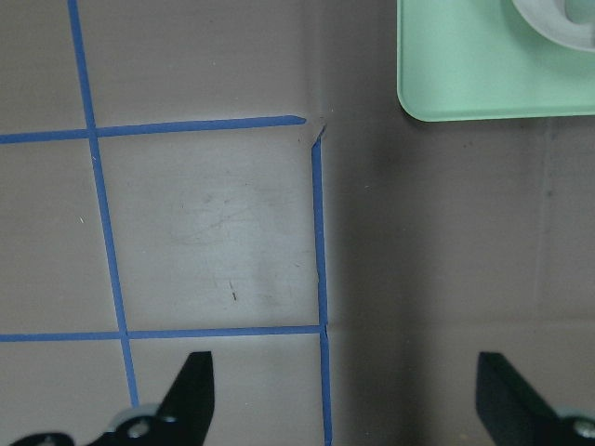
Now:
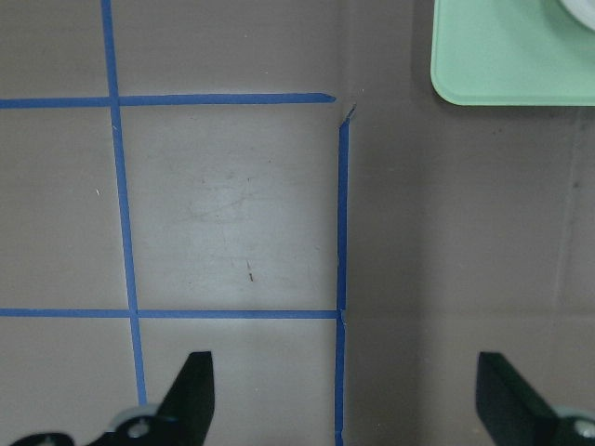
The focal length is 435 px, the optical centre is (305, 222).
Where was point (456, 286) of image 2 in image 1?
[436, 297]
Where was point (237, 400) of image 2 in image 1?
[228, 414]
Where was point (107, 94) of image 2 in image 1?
[84, 126]
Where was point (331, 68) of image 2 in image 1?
[300, 90]
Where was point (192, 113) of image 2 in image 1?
[168, 141]
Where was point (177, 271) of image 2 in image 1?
[162, 293]
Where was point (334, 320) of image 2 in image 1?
[317, 334]
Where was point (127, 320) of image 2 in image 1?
[118, 341]
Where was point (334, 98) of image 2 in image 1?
[304, 120]
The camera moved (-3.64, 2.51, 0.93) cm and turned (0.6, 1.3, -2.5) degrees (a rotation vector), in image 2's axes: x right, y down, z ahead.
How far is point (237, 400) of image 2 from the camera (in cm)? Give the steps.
Match in image 1: (228, 414)
Lens distortion: small
With the camera's turn undone = (228, 414) rotated by (-0.6, -1.3, 2.5) degrees = (209, 417)
Shift in x = 209 − 237 = -28 px
Pixels from centre = 209 − 305 = -96 px
Depth = (focal length × move right − pixels from centre × move ahead) ÷ shift = (435 × (-3.64) − (-96) × 0.93) ÷ (-28) = (-1583.4 − (-89.28)) ÷ (-28) = -1494.12 ÷ (-28) = 53.4 cm
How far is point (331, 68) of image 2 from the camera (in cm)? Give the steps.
Match in image 1: (300, 90)
Lens distortion: small
With the camera's turn undone = (300, 90) rotated by (-0.6, -1.3, 2.5) degrees = (296, 95)
Shift in x = 296 − 331 = -35 px
Pixels from centre = 296 − 305 = -9 px
Depth = (focal length × move right − pixels from centre × move ahead) ÷ shift = (435 × (-3.64) − (-9) × 0.93) ÷ (-35) = (-1583.4 − (-8.37)) ÷ (-35) = -1575.03 ÷ (-35) = 45.0 cm
